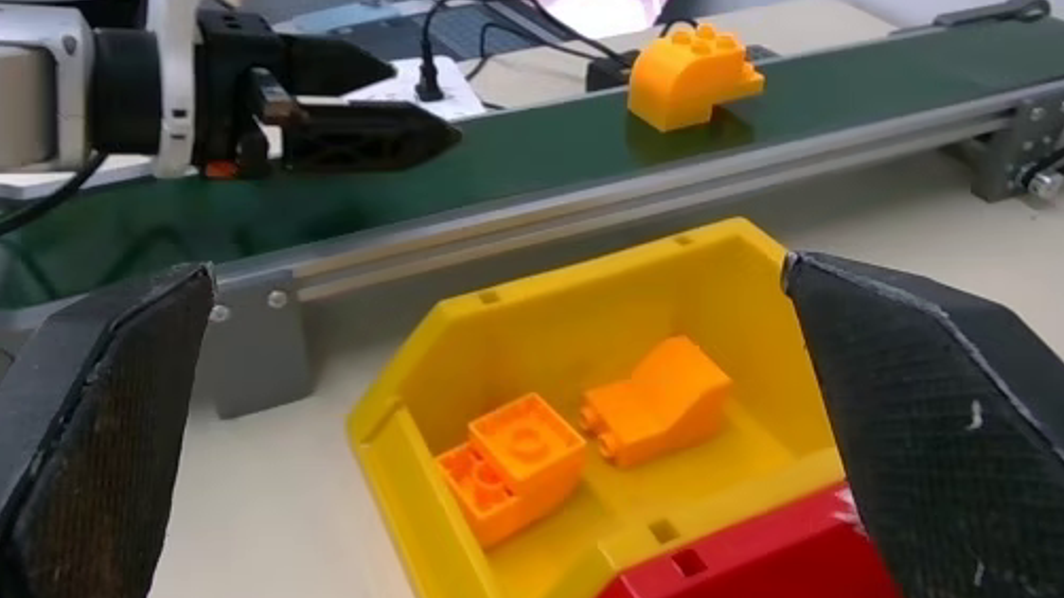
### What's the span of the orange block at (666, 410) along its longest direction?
5.5 centimetres

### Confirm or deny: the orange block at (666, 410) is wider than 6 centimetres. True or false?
false

